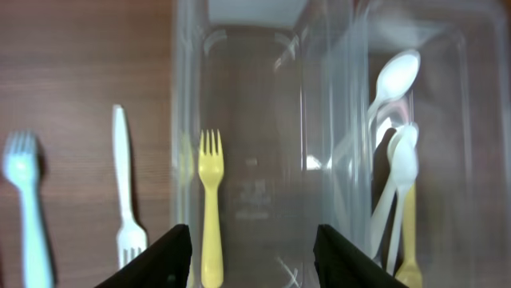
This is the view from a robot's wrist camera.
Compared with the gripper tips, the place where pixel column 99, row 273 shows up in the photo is lower.
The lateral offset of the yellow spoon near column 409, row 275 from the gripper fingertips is 173 millimeters to the right.
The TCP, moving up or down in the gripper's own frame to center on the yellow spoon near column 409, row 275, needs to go 187 millimeters down.
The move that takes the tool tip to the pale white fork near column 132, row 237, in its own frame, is 124 millimeters to the left, 125 millimeters down and 120 millimeters forward.
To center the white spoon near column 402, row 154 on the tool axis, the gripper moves 163 millimeters to the right and 64 millimeters down.
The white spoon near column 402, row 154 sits 253 millimeters from the gripper's fingertips.
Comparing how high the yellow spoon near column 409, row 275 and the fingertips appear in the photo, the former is lower.
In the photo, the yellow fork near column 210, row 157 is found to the left of the gripper.
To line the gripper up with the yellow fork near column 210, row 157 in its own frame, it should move 46 millimeters to the left and 57 millimeters down.
